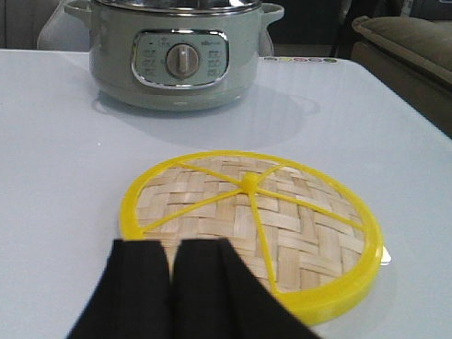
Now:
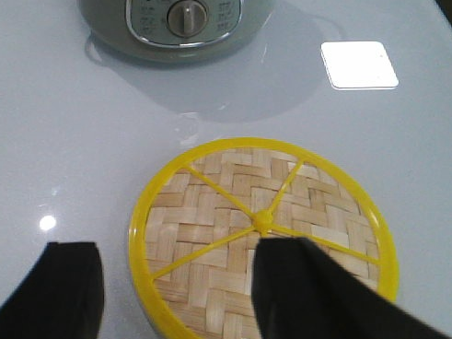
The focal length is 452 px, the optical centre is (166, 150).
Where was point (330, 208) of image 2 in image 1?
[313, 189]
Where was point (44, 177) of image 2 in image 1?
[44, 175]
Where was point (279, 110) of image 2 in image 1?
[264, 145]
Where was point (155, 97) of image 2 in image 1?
[151, 133]
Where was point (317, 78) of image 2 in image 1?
[296, 129]
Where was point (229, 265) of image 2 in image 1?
[218, 216]
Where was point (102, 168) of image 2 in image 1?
[99, 172]
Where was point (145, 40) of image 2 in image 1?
[147, 81]
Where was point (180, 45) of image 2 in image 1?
[176, 86]
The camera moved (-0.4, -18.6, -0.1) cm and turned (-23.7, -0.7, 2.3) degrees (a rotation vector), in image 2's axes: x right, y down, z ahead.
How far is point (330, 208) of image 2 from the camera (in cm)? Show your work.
Match in image 1: (313, 189)
Lens distortion: small
With the camera's turn undone = (313, 189) rotated by (23.7, 0.7, -2.3) degrees = (325, -10)
Shift in y = -10 - 208 = -218 px
Pixels from centre = -10 - 150 = -160 px
Depth = (focal length * move down - pixels from centre * move ahead) / shift = (452 * (-18.6) - (-160) * (-0.1)) / (-218) = (-8407.2 - 16) / (-218) = -8423.2 / (-218) = 38.6 cm
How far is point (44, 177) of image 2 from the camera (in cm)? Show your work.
Match in image 1: (44, 175)
Lens distortion: small
With the camera's turn undone = (44, 175) rotated by (23.7, 0.7, -2.3) degrees = (40, -14)
Shift in y = -14 - 177 = -191 px
Pixels from centre = -14 - 150 = -164 px
Depth = (focal length * move down - pixels from centre * move ahead) / shift = (452 * (-18.6) - (-164) * (-0.1)) / (-191) = (-8407.2 - 16.4) / (-191) = -8423.6 / (-191) = 44.1 cm
